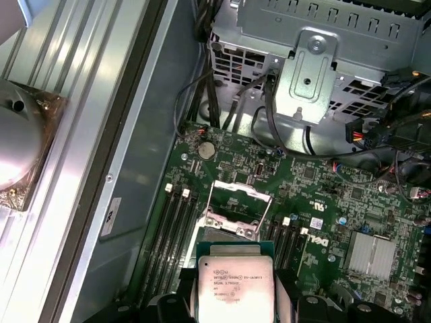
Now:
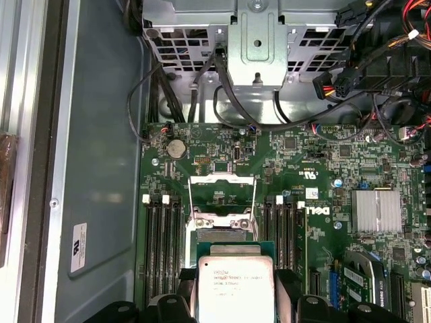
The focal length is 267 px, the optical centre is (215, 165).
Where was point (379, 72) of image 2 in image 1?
[408, 135]
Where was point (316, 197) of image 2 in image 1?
[319, 228]
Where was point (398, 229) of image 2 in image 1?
[385, 277]
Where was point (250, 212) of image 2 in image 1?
[257, 224]
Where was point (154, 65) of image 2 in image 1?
[207, 70]
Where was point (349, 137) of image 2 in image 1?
[364, 182]
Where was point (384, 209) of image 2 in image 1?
[377, 256]
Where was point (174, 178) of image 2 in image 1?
[197, 176]
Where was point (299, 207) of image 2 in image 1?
[301, 233]
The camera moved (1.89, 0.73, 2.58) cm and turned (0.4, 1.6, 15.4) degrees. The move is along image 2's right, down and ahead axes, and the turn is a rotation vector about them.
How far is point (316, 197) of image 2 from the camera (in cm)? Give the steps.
Same point in image 1: (319, 228)
Lens distortion: small
Corrected for the turn = (319, 228) rotated by (-0.4, -1.6, -15.4) degrees = (324, 201)
Disparity in x = 324 - 316 = 8 px, too small to triangulate
Depth by eye: about 28.0 cm
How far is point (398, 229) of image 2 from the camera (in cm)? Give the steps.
Same point in image 1: (385, 277)
Lens distortion: small
Corrected for the turn = (385, 277) rotated by (-0.4, -1.6, -15.4) degrees = (398, 230)
Disparity in y = 230 - 229 = 1 px, too small to triangulate
Depth by eye: about 26.1 cm
